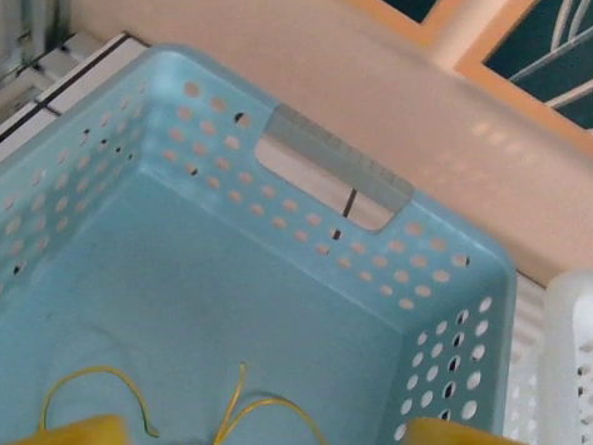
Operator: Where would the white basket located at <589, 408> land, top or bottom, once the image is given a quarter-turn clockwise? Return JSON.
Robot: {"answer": "bottom"}
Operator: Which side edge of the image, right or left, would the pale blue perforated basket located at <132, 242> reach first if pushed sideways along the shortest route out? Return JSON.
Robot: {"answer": "left"}
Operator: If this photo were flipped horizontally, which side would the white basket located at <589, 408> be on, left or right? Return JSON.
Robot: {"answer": "left"}
